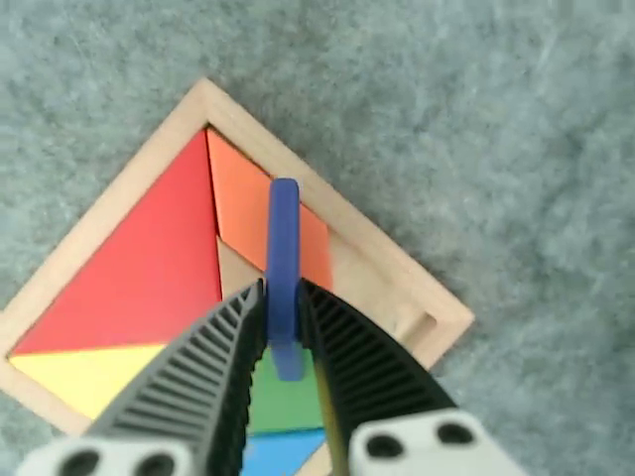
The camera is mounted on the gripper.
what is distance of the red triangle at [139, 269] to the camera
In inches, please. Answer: 5.6
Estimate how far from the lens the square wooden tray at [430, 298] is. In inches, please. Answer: 5.9
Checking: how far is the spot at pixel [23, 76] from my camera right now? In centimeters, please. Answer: 14.3
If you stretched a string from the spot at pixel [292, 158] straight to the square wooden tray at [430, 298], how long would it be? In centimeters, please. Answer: 6.5
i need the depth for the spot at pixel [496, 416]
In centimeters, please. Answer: 16.6
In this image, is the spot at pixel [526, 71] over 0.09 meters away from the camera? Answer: yes
